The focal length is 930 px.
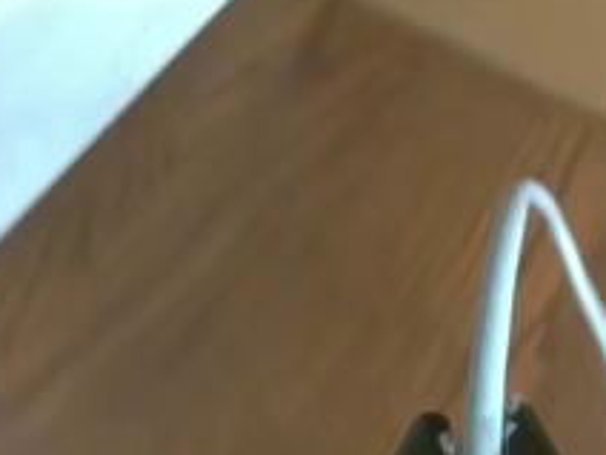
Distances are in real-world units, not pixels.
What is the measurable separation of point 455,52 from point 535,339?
0.237m

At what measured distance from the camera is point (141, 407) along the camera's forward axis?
23.56 inches

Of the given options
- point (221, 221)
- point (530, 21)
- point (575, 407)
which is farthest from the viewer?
point (221, 221)

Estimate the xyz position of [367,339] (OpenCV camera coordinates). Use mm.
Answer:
(43, 70, 592)

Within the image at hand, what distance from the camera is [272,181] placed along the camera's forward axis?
0.662 m

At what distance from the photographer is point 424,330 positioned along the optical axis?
587mm

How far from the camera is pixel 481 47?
66.4 centimetres

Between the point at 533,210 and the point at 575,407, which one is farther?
the point at 533,210

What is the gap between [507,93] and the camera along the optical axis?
0.665 metres

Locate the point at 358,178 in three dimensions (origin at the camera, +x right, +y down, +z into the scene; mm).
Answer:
(41, -34, 651)

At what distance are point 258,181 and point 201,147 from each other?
0.177ft

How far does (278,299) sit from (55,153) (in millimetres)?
184

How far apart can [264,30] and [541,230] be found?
0.276m

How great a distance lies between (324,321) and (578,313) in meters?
0.162

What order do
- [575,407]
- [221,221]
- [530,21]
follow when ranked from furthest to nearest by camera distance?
[221,221] → [530,21] → [575,407]

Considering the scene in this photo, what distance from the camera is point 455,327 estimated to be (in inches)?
23.01

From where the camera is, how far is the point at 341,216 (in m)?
0.639

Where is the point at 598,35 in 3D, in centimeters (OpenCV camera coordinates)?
(19.0, -12.3, 56.9)

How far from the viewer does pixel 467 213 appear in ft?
2.044

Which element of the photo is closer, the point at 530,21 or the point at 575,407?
the point at 575,407

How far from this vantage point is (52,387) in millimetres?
616

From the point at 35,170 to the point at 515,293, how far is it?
32.8 cm
